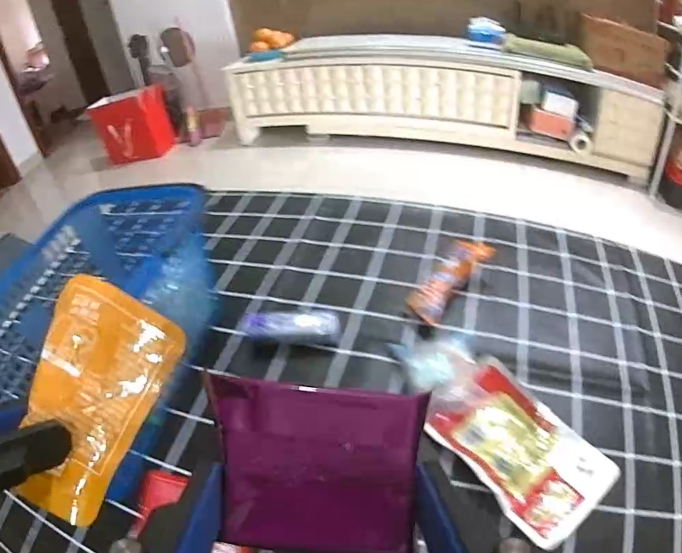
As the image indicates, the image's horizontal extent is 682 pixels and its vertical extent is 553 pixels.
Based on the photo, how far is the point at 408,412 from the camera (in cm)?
11.3

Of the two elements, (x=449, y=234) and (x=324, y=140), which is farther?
(x=324, y=140)

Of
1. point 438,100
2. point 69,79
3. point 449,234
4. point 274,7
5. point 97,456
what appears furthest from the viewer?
point 69,79

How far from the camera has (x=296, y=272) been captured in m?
0.44

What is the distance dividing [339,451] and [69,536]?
293mm

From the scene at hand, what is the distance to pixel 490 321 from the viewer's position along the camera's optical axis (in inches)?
14.37

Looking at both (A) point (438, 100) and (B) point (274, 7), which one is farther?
(B) point (274, 7)

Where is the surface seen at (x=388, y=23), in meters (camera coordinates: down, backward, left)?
(-1.145, -1.625, -0.221)

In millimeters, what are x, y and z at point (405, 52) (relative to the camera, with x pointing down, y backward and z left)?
(-834, -1376, -240)

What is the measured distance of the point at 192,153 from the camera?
1.86 meters

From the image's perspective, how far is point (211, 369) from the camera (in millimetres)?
351

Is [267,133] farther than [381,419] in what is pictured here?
Yes

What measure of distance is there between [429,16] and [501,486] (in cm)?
185.4

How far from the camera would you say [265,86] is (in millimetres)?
1609

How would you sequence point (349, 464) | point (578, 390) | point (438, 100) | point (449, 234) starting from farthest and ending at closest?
point (438, 100) > point (449, 234) > point (578, 390) > point (349, 464)

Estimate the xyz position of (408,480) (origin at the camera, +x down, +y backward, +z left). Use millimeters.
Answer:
(55, -105, -19)

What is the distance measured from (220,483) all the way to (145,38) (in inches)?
91.04

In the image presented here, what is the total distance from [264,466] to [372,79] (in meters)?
1.61

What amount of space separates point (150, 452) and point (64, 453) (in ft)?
0.65

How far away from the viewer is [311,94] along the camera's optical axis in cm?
159.0

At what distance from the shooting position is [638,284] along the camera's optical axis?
0.39 m

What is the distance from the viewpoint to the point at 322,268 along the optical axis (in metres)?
0.44

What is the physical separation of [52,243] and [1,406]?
0.930ft
